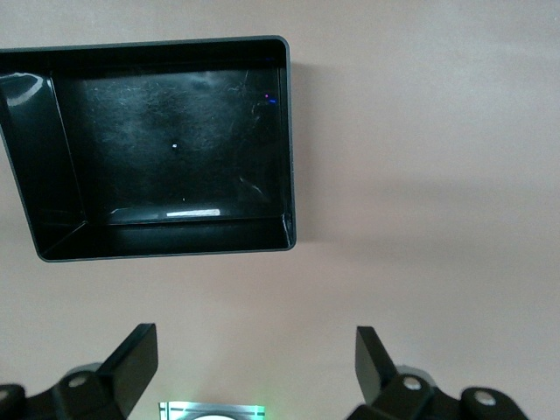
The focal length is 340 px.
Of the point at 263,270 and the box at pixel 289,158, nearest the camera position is the box at pixel 289,158.
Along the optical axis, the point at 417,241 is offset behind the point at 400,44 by 9.0 centimeters.
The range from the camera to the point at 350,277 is 54.9 centimeters.
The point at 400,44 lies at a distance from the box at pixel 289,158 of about 21.8 centimeters.
